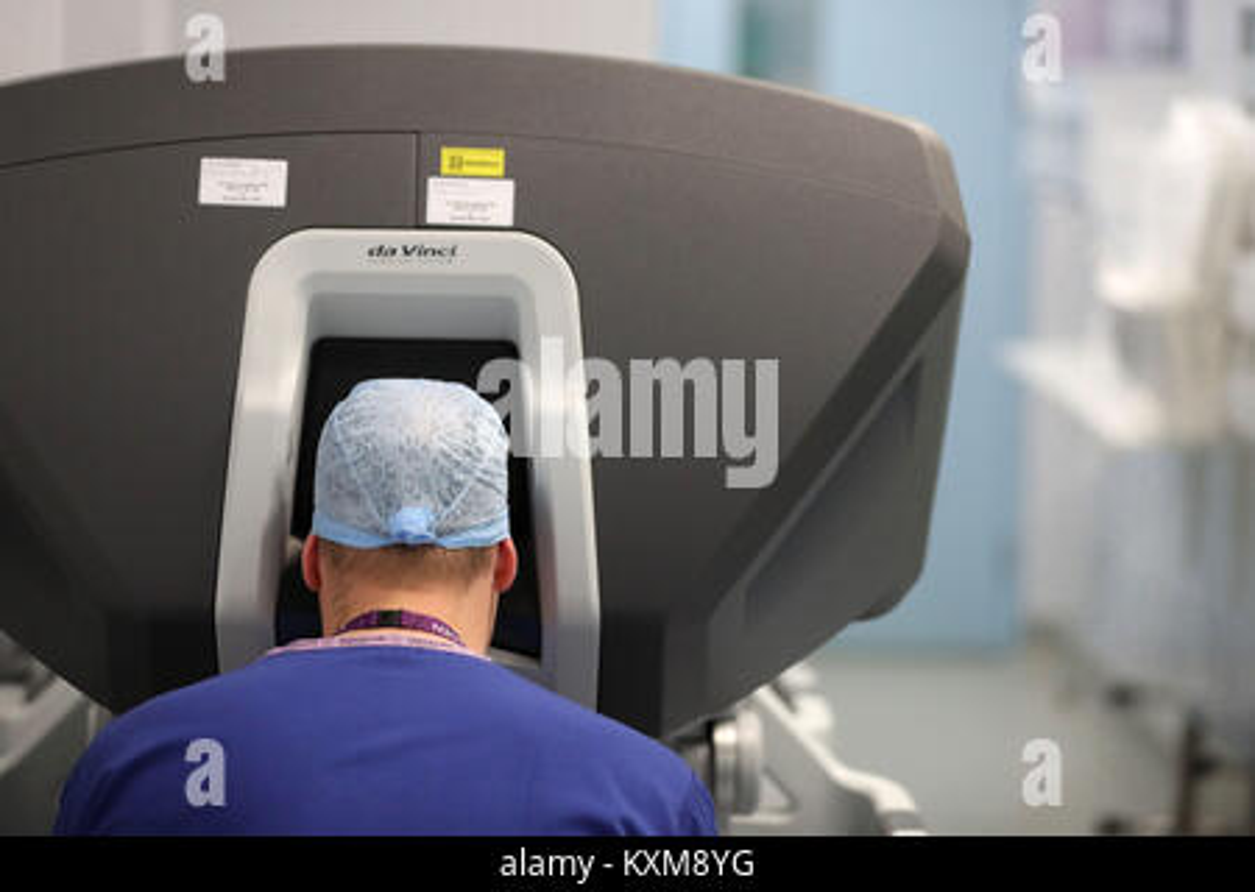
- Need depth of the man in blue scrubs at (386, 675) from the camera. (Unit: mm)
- 2350 mm
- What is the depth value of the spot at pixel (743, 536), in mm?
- 2596 mm
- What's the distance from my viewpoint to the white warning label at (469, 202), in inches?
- 103.2 in
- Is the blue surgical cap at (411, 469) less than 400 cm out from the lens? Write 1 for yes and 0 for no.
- 1
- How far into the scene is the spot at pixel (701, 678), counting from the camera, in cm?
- 264.4 cm
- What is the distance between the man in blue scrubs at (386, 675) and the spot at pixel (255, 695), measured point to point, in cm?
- 11.4 cm
